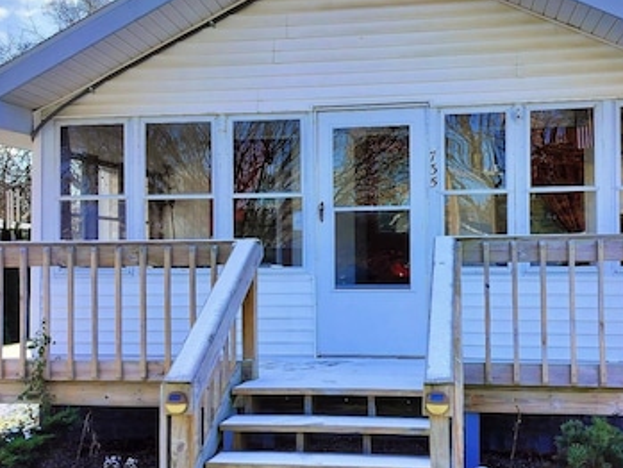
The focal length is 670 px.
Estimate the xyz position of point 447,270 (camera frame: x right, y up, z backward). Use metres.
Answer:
(0.80, -0.21, -3.85)

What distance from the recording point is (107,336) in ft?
19.4

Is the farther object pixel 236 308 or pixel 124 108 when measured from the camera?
pixel 124 108

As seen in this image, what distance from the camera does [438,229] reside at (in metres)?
5.47

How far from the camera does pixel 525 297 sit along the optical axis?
5.17 meters

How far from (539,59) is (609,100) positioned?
2.13ft

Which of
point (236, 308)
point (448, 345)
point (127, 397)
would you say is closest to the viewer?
point (448, 345)

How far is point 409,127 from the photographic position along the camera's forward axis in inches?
219

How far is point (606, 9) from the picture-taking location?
4.60 meters

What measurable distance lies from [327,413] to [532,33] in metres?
3.45

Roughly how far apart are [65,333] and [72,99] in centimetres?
205

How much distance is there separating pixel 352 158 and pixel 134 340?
241 cm

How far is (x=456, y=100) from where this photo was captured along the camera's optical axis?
5.47m

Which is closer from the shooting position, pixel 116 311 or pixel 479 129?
pixel 116 311

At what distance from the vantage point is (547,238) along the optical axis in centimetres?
406

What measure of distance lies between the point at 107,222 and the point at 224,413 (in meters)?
2.65

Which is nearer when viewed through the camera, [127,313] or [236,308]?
[236,308]

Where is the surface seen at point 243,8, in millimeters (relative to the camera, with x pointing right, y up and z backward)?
(-575, 1952, -5864)

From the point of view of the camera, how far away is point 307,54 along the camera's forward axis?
5.78 m

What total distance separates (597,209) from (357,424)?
2.80 meters

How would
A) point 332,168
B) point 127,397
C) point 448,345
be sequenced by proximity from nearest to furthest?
point 448,345
point 127,397
point 332,168

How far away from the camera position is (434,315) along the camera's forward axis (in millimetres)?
3528

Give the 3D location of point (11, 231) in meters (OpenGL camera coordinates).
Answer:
(-6.16, 0.05, -14.24)
